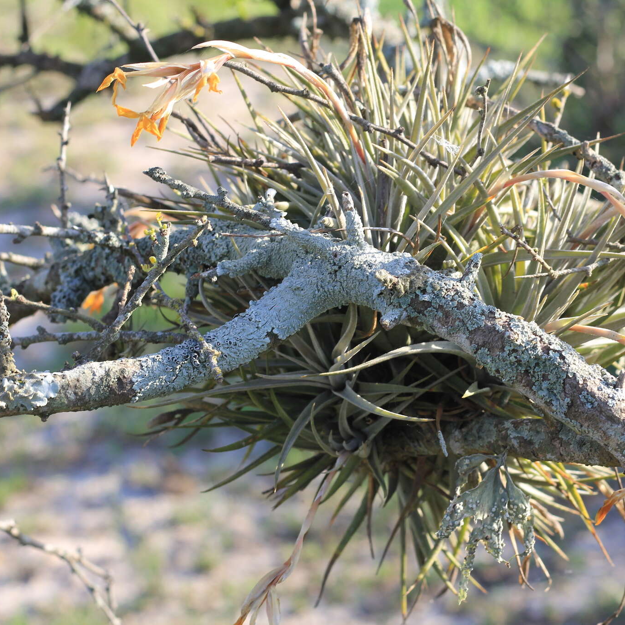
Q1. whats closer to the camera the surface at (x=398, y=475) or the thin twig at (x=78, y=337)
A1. The thin twig at (x=78, y=337).

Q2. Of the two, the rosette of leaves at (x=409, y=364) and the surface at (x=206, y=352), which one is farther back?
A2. The rosette of leaves at (x=409, y=364).

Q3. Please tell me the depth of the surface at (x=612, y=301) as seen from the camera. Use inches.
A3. 21.3 in.

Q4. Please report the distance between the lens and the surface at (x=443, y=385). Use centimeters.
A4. 51.6 cm.

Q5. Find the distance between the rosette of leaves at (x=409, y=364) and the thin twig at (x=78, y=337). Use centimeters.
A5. 15.0 cm.

